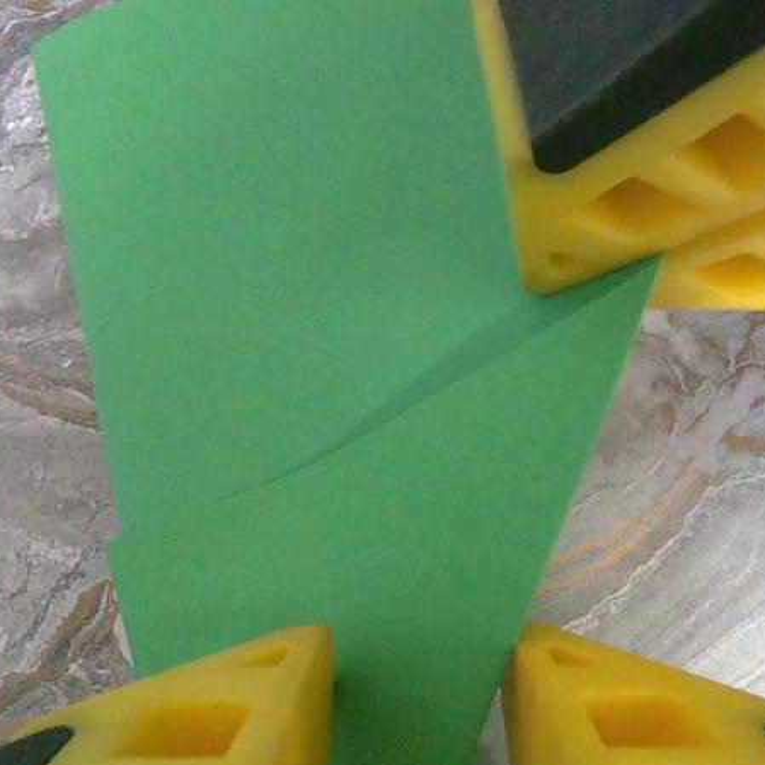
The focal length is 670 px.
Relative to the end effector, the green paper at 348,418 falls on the left.
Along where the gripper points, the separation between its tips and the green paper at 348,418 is 0.03 m.
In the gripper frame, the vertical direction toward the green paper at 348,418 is up.
